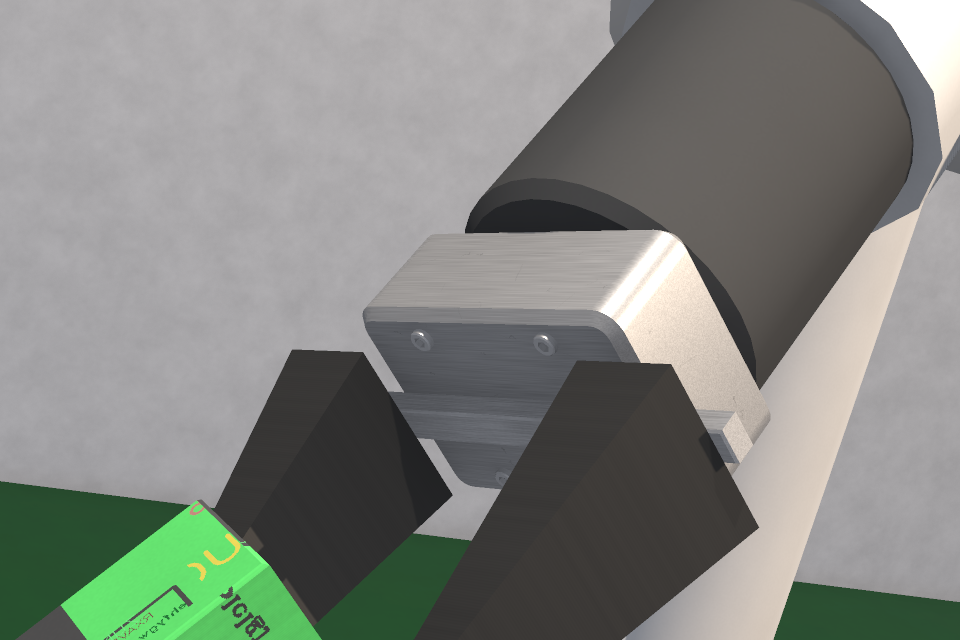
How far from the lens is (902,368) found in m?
3.906

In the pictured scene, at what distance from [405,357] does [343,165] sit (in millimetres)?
3062

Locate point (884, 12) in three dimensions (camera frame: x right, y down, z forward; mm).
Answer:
(86, -65, 445)

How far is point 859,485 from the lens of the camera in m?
3.972

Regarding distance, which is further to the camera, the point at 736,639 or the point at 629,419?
the point at 736,639

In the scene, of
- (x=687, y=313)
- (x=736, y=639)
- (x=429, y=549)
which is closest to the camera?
(x=687, y=313)

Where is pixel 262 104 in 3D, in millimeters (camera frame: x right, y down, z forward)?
(-353, -349, 3403)

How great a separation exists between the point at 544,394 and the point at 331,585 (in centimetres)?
5.9

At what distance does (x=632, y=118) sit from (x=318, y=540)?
0.106 m

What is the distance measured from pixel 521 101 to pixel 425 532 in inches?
31.56

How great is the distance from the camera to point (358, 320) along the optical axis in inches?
140.97

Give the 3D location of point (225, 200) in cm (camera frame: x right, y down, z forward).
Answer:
(-41.8, -19.6, 344.3)

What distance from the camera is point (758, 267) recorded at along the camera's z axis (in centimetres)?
41.7

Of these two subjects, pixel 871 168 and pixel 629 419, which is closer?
pixel 629 419

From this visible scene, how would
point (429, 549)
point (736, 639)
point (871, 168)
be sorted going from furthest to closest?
1. point (429, 549)
2. point (736, 639)
3. point (871, 168)

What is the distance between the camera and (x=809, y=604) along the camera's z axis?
3917 millimetres

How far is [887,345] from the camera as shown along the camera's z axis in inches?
152.76

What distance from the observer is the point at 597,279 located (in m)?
0.396

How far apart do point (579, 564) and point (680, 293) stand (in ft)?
0.202

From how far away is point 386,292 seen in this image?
433 mm

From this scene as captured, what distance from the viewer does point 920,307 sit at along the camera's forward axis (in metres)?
3.870

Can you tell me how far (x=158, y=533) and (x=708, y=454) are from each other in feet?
0.326

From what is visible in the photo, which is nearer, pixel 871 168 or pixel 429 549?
pixel 871 168
